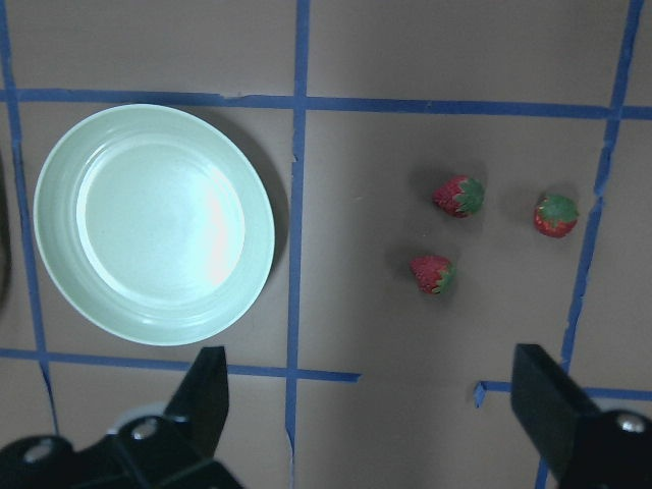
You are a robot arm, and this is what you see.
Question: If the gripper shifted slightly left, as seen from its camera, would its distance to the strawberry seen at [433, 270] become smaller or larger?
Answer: Larger.

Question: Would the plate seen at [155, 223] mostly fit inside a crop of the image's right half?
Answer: No.

